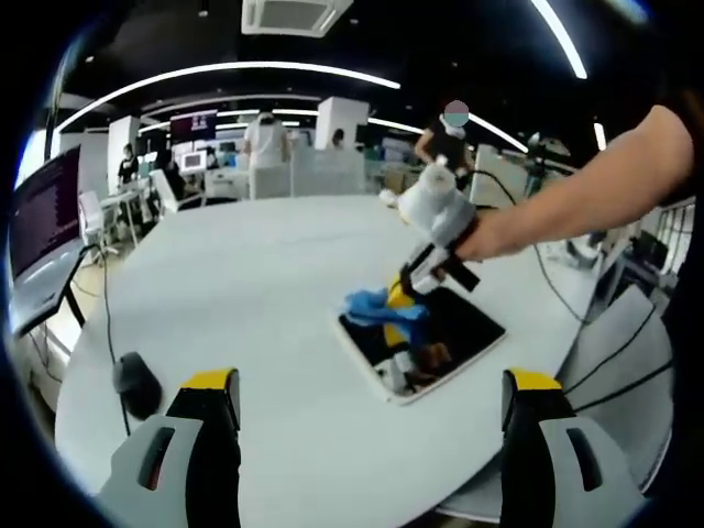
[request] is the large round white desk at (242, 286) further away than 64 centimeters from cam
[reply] no
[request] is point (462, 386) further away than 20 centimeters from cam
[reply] yes
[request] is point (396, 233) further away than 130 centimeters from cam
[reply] no
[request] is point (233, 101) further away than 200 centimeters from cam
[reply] yes
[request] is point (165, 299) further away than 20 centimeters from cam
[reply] yes
